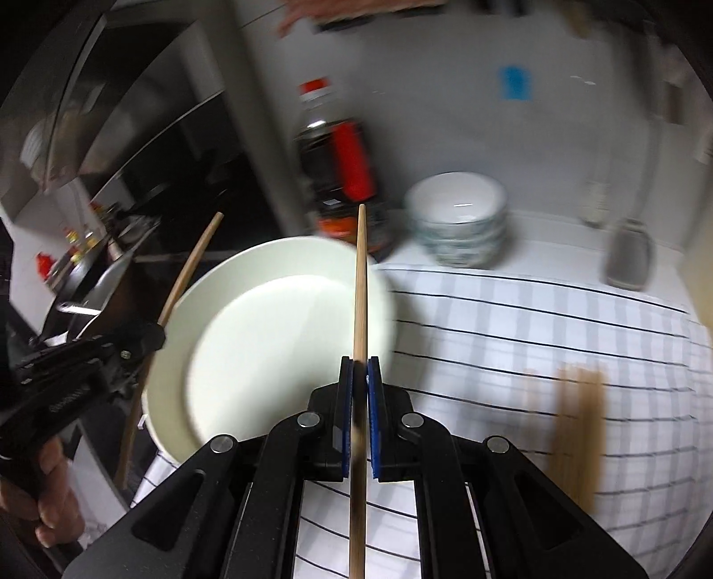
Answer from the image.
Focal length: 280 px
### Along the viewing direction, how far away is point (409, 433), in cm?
7.4 cm.

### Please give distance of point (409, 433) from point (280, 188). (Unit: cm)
41.5 cm.

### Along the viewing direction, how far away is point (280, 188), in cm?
39.7 cm.

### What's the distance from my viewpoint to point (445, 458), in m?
0.061 m.

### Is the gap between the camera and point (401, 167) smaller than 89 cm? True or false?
True.

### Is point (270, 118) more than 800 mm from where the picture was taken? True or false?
False.

